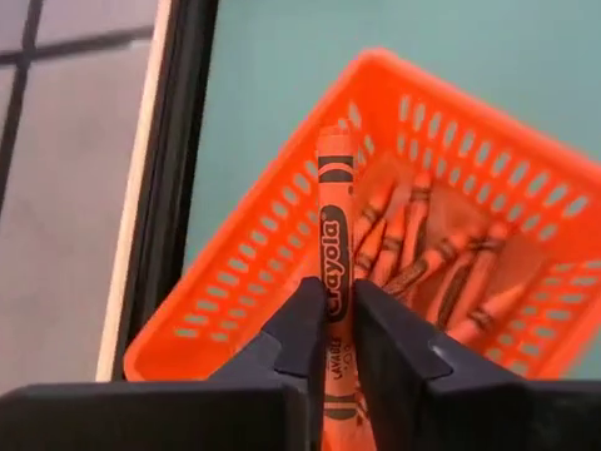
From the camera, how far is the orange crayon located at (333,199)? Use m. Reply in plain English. From the viewpoint of this photo, the orange crayon located at (333,199) is 0.097 meters away.
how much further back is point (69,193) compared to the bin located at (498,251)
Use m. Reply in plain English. From the viewpoint, point (69,193) is farther than the bin located at (498,251) by approximately 0.918 meters.
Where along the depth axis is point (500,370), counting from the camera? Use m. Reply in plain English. Point (500,370) is at a depth of 0.061 meters.
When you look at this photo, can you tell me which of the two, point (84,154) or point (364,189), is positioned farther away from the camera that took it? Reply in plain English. From the camera's viewpoint, the farther of point (84,154) and point (364,189) is point (84,154).
